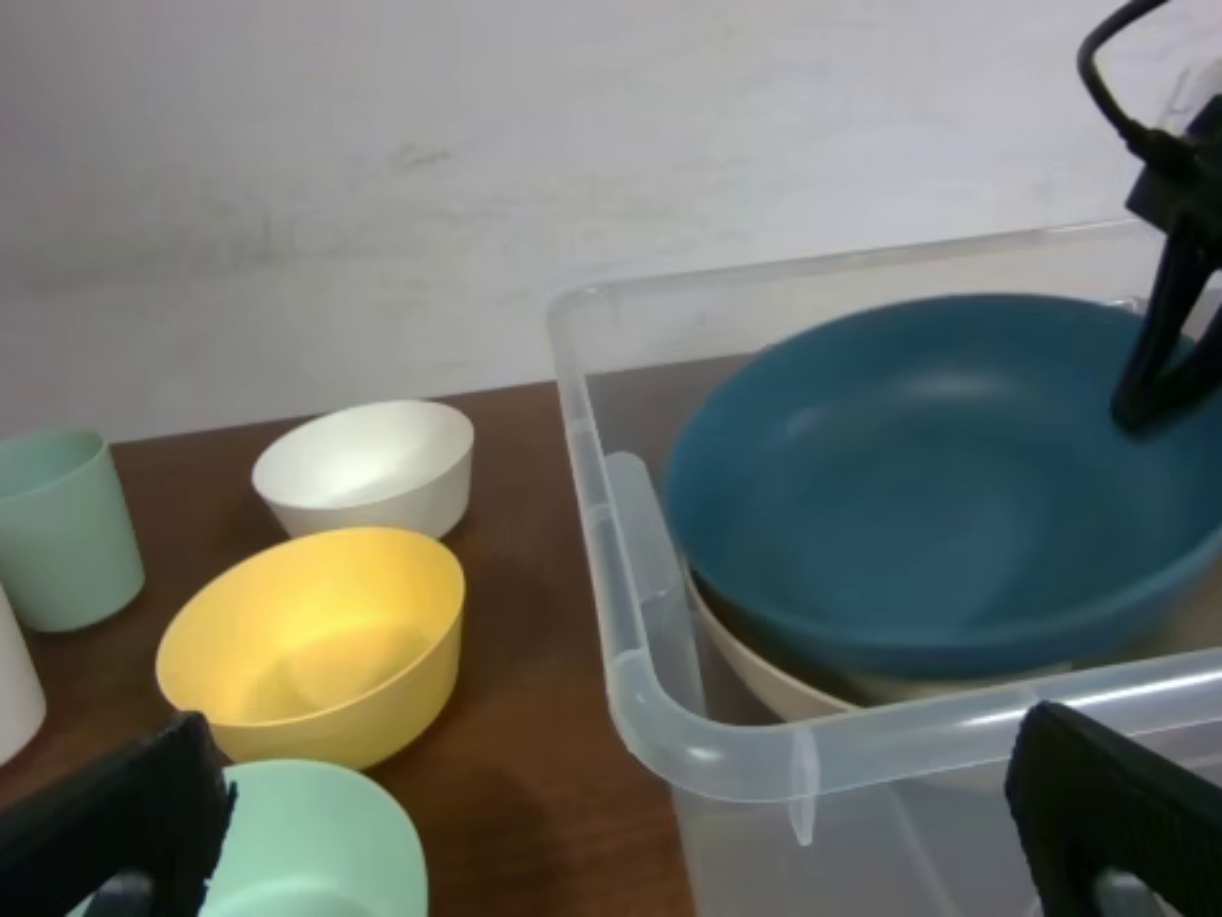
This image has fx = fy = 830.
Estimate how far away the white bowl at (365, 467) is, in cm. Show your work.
True size ~ 12.1 cm
Opposite edges: (253, 468), (469, 468)
Size in the image = 469 - 253 = 216 px
Distance = focal length * true size / size in the image = 830 * 12.1 / 216 = 46.5 cm
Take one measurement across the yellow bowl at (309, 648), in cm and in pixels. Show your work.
True size ~ 11.4 cm
Opposite edges: (163, 635), (458, 654)
Size in the image = sqrt((458 - 163)**2 + (654 - 635)**2) = 296 px
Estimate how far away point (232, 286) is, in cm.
57.7
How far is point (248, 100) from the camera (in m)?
0.525
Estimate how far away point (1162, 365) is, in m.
0.299
